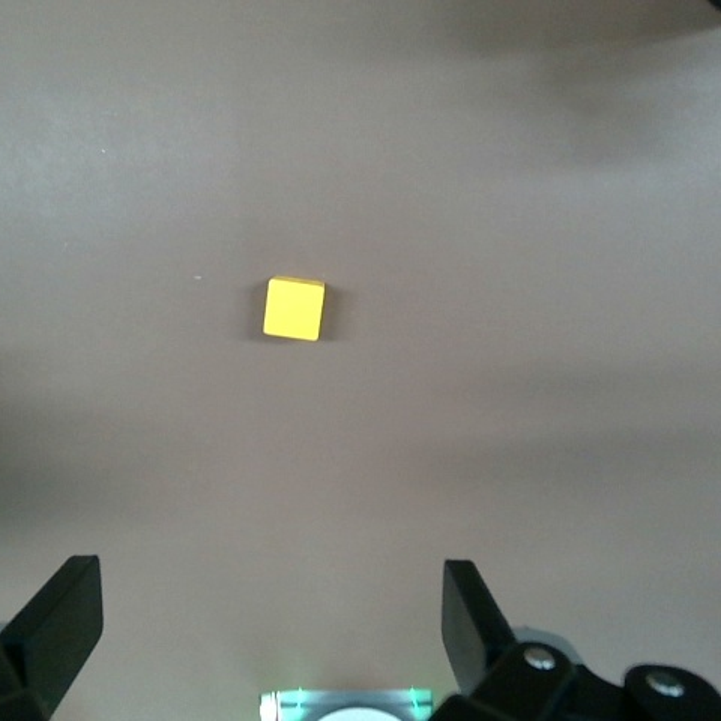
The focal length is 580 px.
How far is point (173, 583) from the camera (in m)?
0.64
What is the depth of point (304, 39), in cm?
51.4
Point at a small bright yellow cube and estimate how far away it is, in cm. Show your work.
Position in the image: (293, 301)
Edge pixels: (290, 336), (297, 278)
Size in the image = √((297 - 290)² + (336 - 278)²) = 58 px
True size ≈ 5.1 cm
Depth = focal length × true size / size in the image = 580 × 5.1 / 58 = 51.0 cm
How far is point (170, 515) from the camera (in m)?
0.62
